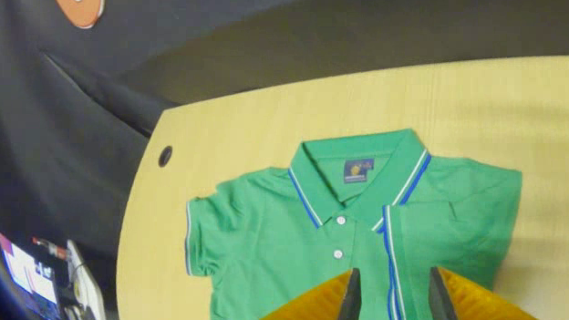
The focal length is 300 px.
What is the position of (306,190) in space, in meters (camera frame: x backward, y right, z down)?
(-0.354, 0.026, 0.041)

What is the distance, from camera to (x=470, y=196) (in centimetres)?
23.8

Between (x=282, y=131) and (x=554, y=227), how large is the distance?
1.258 ft

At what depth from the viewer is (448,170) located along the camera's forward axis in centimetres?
26.6

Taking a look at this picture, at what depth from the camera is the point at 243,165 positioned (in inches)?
18.22

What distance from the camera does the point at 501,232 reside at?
204 mm

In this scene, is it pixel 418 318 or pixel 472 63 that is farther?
pixel 472 63

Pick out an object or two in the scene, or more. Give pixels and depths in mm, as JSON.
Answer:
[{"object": "green shirt", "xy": [354, 237], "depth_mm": 297}]

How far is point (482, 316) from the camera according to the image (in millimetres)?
75

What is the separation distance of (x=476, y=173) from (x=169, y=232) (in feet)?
1.714

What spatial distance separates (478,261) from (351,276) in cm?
16.2

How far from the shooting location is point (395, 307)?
22.7 centimetres

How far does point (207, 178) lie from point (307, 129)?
0.700 feet

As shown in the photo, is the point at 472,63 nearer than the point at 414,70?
Yes

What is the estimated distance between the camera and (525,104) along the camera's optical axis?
237 millimetres

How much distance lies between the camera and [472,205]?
0.233 m

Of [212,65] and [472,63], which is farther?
[212,65]

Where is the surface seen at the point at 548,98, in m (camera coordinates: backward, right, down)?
(-0.220, 0.290, -0.081)
